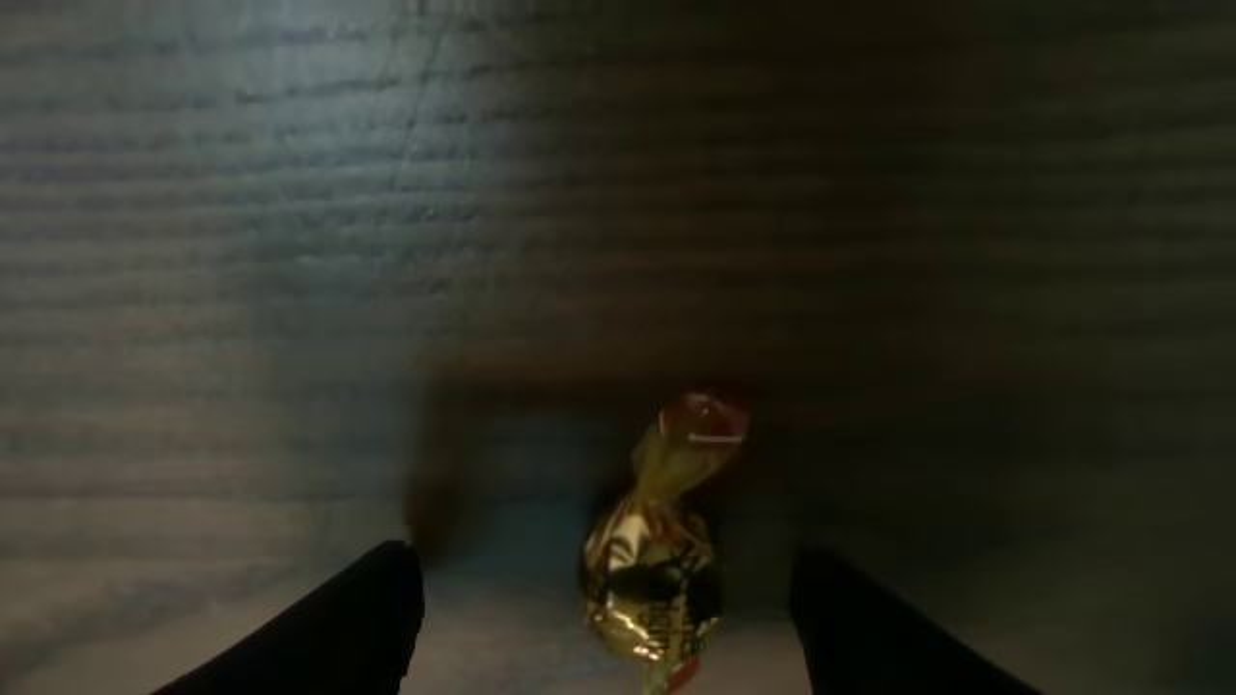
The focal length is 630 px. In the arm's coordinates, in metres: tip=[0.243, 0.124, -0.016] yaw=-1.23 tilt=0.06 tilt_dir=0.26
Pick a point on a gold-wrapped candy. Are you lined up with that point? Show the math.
Gold-wrapped candy: at (659, 560)
Going straight down, the gripper lands at: (616, 547)
Offset right in the picture ≈ 0.006 m
Offset up in the picture ≈ 0.007 m (as if seen from straight overhead; perspective puts the point's pixel below the landing spot)
Picture right, in the arm's axes = (cos(yaw), sin(yaw)) = (cos(-1.23), sin(-1.23)) = (0.334, -0.942)
Picture up, in the arm's axes = (-sin(yaw), cos(yaw)) = (0.942, 0.334)
Move = offset right * picture right + offset up * picture up = 0.006 * (0.334, -0.942) + 0.007 * (0.942, 0.334) = (0.009, -0.003) m
Target = tip + move = (0.243, 0.124) + (0.009, -0.003) = (0.252, 0.121) m
Length of the move = sqrt(0.009^2 + (-0.003)^2) = 0.009 m
Lined up (within 0.02 m)? 0.009 < 0.02, so yes
